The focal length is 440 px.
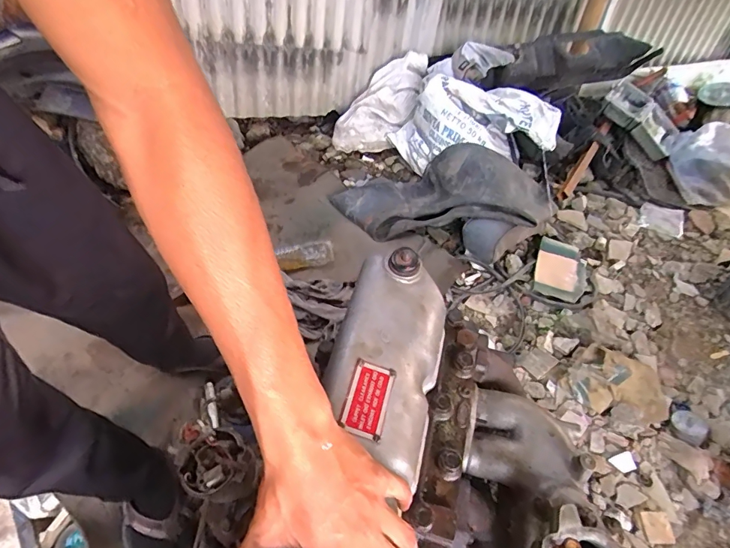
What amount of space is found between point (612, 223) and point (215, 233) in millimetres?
1617

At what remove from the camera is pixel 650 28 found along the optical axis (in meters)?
2.120

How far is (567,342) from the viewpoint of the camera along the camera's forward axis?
3.975 ft

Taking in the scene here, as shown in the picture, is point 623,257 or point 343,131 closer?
point 623,257

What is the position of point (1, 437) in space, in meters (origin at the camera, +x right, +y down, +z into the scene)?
(-0.402, 0.181, 0.483)

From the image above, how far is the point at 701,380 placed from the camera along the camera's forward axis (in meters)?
1.153

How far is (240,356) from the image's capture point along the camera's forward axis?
0.920ft

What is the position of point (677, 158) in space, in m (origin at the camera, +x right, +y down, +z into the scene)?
(1.239, -0.460, 1.728)

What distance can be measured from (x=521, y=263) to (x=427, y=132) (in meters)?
0.555

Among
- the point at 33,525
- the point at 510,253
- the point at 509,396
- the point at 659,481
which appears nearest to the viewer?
the point at 509,396

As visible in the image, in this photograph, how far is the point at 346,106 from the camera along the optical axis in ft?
6.040

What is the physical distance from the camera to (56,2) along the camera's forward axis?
0.660 ft

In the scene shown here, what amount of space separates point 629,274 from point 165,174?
149.9 cm

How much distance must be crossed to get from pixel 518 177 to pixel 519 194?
75 millimetres

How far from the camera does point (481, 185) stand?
134.5 cm

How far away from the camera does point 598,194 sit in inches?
64.18

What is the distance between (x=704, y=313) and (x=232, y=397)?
4.460 feet

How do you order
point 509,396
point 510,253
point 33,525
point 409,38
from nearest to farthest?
point 509,396 → point 33,525 → point 510,253 → point 409,38

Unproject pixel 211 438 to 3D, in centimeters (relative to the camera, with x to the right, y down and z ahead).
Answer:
(-17.0, 18.1, 48.0)

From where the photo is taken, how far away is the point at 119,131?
10.10 inches

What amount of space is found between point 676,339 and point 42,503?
161.1cm

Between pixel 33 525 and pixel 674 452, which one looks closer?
pixel 33 525
